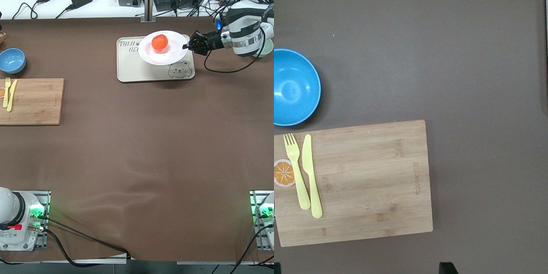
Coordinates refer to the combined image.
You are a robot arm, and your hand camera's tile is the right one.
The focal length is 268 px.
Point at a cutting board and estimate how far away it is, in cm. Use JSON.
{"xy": [355, 184], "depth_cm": 55.1}
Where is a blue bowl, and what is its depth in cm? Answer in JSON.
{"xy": [283, 86], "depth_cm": 51.7}
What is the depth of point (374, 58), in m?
0.527
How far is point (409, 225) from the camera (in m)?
0.570
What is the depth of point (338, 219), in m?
0.562
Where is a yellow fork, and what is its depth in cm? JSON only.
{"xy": [298, 170], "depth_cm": 53.8}
